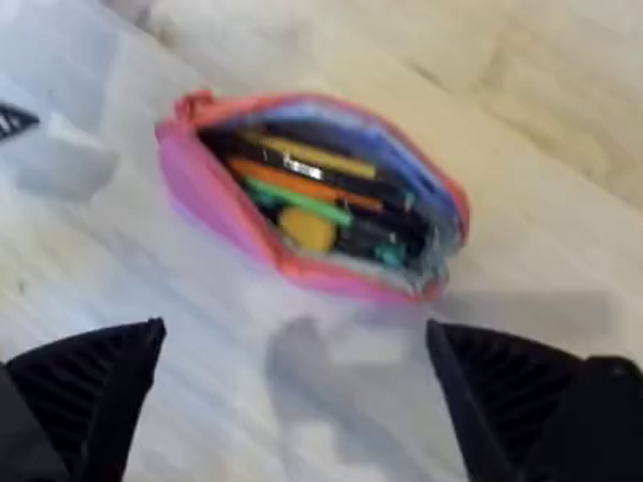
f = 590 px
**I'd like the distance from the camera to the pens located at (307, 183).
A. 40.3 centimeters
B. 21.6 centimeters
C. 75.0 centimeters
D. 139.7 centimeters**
A. 40.3 centimeters

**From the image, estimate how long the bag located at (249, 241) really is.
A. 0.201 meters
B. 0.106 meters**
A. 0.201 meters

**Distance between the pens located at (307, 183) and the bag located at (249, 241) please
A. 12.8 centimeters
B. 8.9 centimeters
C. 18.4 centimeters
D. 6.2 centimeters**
D. 6.2 centimeters

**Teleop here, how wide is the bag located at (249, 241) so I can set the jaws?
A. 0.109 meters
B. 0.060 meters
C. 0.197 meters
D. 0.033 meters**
A. 0.109 meters

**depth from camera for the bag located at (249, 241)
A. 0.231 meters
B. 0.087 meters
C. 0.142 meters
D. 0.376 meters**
D. 0.376 meters

